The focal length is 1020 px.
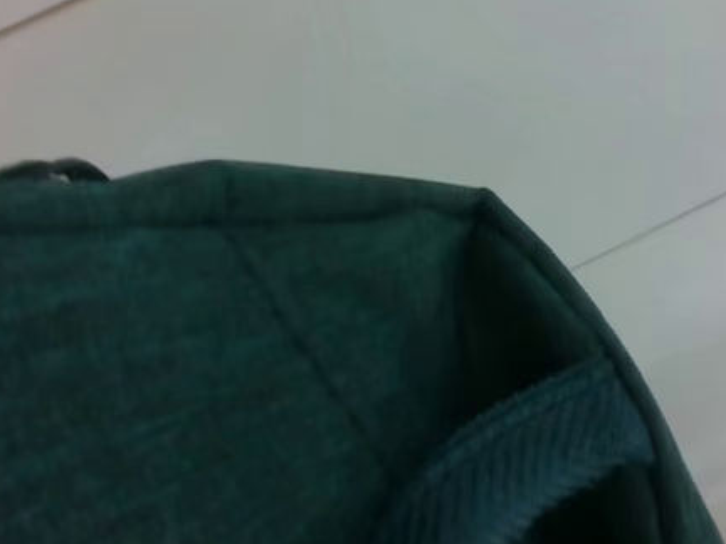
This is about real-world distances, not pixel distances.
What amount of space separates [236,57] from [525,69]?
0.520ft

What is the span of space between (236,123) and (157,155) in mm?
40

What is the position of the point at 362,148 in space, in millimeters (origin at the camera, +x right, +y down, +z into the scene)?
(0, -64, 530)

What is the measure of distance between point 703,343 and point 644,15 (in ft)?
1.390

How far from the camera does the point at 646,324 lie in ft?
2.650

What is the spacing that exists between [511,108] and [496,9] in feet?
0.235

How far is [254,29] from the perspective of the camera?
0.448 m

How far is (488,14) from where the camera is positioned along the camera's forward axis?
49.0 cm

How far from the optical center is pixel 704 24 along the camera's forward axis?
0.552 meters

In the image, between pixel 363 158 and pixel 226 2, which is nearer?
pixel 226 2

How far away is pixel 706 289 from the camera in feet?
2.621

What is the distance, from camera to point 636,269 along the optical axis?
734mm

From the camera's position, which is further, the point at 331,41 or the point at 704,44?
the point at 704,44

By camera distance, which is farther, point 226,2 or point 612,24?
point 612,24

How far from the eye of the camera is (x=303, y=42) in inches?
18.22

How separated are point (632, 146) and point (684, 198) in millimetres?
90

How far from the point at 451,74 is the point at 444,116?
28mm

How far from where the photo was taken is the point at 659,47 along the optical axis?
1.814 feet

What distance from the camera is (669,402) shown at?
3.126ft

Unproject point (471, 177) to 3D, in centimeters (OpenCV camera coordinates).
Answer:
(6.2, -5.4, 58.1)

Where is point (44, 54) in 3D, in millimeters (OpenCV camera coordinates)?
(-129, -89, 422)
